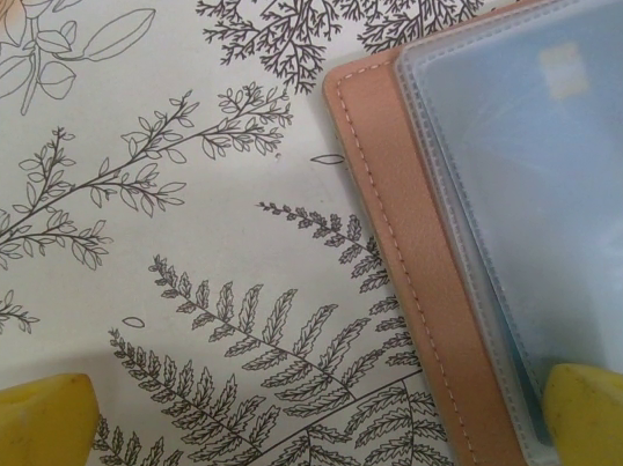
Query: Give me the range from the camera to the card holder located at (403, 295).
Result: It's roughly 0.10 meters from the lens.
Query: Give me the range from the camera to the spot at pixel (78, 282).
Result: It's roughly 0.11 meters from the lens.
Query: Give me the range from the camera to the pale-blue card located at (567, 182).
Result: It's roughly 0.10 meters from the lens.
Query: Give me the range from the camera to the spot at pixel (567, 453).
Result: It's roughly 0.09 meters from the lens.
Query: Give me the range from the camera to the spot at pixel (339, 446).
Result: It's roughly 0.10 meters from the lens.
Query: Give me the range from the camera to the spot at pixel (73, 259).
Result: It's roughly 0.11 meters from the lens.
